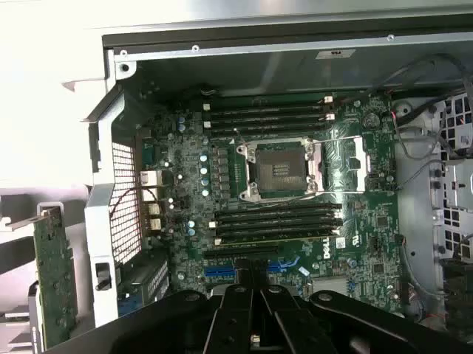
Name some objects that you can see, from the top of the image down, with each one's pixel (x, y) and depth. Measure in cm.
- black cable: [380, 85]; 33.5 cm
- black memory slot: [291, 107]; 35.0 cm
- black memory slot: [233, 119]; 34.9 cm
- black cable: [403, 120]; 36.9 cm
- black memory slot: [312, 122]; 35.0 cm
- black memory slot: [318, 127]; 35.1 cm
- green circuit board: [304, 184]; 35.3 cm
- black memory slot: [265, 208]; 35.3 cm
- black memory slot: [276, 214]; 35.3 cm
- black memory slot: [308, 221]; 35.4 cm
- black memory slot: [275, 230]; 35.3 cm
- black memory slot: [325, 232]; 35.5 cm
- black cable: [403, 248]; 36.1 cm
- black memory slot: [239, 251]; 35.1 cm
- green circuit board: [53, 252]; 30.9 cm
- blue expansion slot: [276, 266]; 35.2 cm

